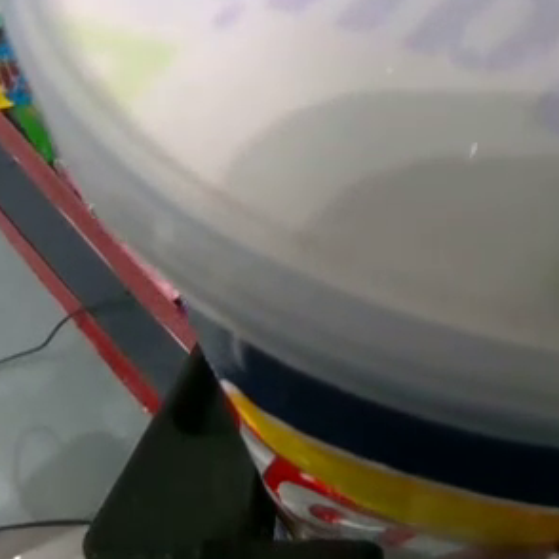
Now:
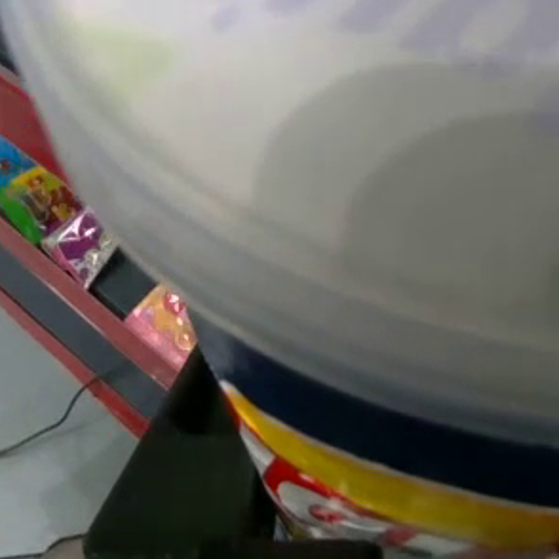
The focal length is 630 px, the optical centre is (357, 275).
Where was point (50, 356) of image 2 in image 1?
[40, 284]
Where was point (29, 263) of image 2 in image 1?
[39, 180]
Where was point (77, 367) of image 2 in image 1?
[64, 297]
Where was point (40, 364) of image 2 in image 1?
[29, 290]
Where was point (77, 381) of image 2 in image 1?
[62, 311]
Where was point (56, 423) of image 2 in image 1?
[36, 347]
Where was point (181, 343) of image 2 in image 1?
hidden
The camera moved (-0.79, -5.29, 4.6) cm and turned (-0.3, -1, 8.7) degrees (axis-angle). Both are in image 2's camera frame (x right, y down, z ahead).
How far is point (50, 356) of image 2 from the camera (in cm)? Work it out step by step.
Match in image 1: (40, 284)
Lens distortion: small
With the camera's turn undone = (40, 284) rotated by (0.3, 1, -8.7) degrees = (58, 327)
Disparity in y = 327 - 356 = -29 px
Pixels from centre = 327 - 275 = 52 px
Depth = (focal length × move down - pixels from centre × move ahead) / disparity = (630 × (-5.29) - 52 × 4.6) / (-29) = (-3332.7 - 239.2) / (-29) = -3571.9 / (-29) = 123.2 cm
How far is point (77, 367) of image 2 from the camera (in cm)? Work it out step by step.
Match in image 1: (64, 297)
Lens distortion: small
With the camera's turn undone = (64, 297) rotated by (0.3, 1, -8.7) degrees = (84, 336)
Disparity in y = 336 - 367 = -31 px
Pixels from centre = 336 - 275 = 61 px
Depth = (focal length × move down - pixels from centre × move ahead) / disparity = (630 × (-5.29) - 61 × 4.6) / (-31) = (-3332.7 - 280.6) / (-31) = -3613.3 / (-31) = 116.6 cm
